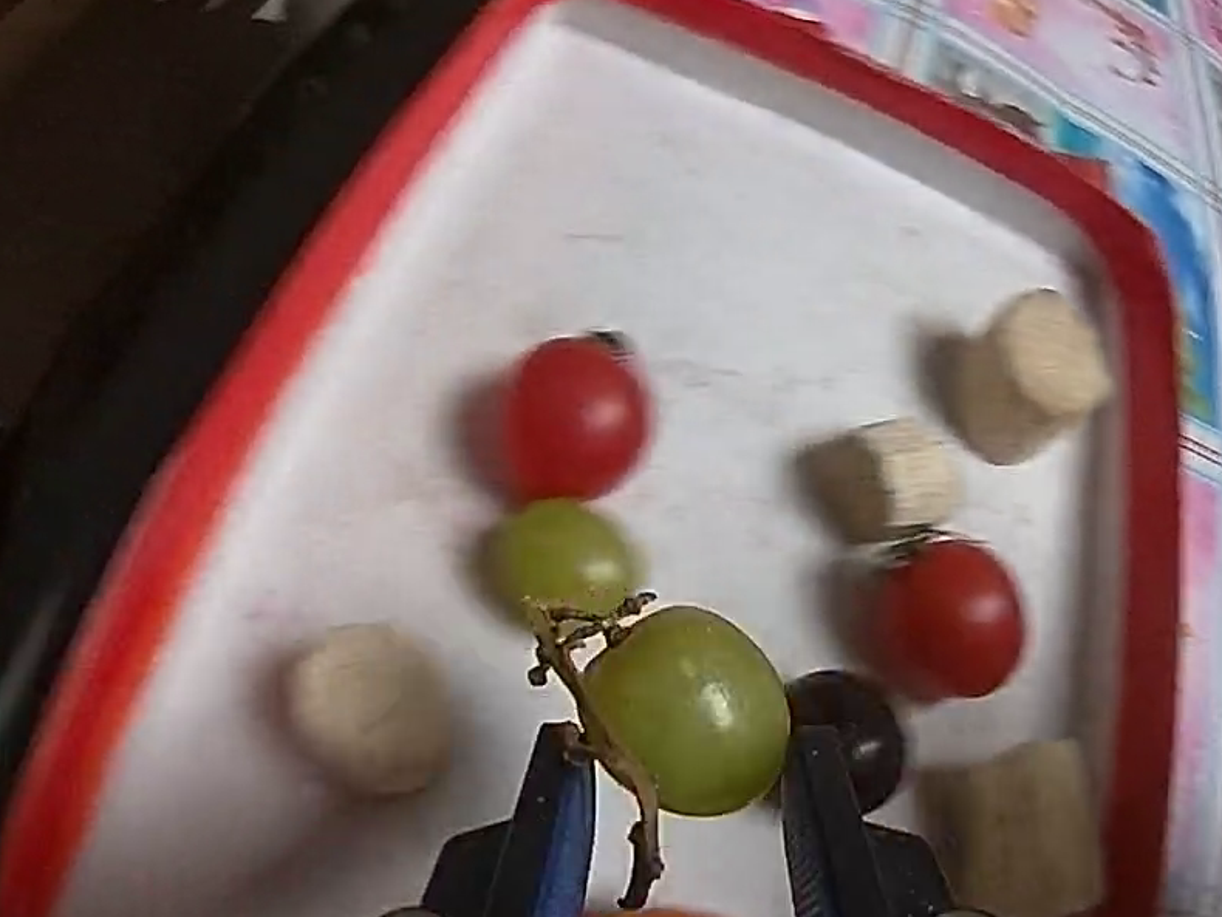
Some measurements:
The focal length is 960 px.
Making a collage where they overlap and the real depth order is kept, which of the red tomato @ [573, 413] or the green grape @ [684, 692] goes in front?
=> the green grape
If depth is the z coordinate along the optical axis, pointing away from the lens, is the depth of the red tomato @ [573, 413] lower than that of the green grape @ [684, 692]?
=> no
